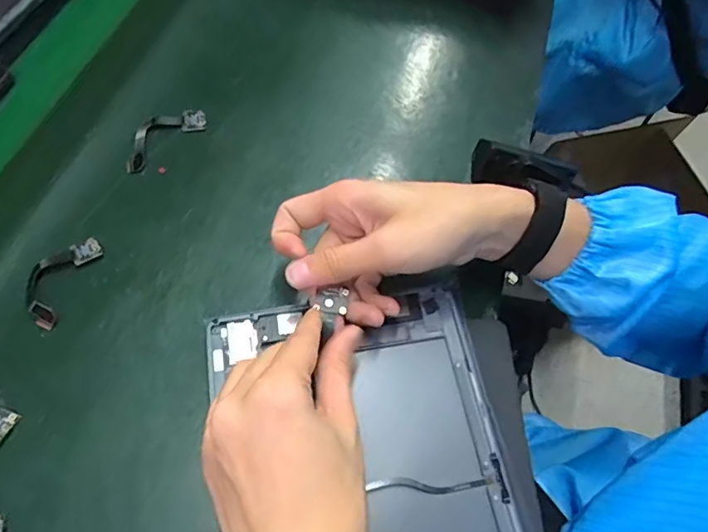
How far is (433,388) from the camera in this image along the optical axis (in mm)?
349

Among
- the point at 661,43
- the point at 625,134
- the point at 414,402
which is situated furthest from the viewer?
the point at 625,134

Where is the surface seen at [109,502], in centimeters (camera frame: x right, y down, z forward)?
(-13.9, 13.5, 29.2)

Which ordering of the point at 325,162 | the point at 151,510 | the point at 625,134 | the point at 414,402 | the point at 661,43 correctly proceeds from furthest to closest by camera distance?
the point at 625,134 > the point at 661,43 > the point at 325,162 > the point at 414,402 > the point at 151,510

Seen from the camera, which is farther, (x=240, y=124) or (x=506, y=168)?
(x=240, y=124)

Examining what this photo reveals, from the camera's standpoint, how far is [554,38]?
769 millimetres

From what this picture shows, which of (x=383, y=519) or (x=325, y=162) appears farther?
(x=325, y=162)

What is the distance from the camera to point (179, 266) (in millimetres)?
377

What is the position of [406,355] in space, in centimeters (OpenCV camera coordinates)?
(3.6, 6.2, 35.4)

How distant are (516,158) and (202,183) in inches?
9.64

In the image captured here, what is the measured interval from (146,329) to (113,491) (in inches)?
4.07

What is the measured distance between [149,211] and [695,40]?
75.5 centimetres

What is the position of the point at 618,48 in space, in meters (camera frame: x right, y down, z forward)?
(0.394, -0.323, 0.751)

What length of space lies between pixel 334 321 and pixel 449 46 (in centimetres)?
32.7

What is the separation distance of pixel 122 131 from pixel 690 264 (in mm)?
437

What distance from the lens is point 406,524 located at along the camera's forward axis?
0.293 meters

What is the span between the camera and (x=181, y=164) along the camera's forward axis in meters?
0.419

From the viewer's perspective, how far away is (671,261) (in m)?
0.319

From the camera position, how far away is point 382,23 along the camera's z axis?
530mm

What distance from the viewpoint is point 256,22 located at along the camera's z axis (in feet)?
1.688

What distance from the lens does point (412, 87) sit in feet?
1.542

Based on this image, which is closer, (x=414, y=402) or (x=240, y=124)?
(x=414, y=402)

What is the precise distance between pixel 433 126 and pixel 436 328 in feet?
0.666
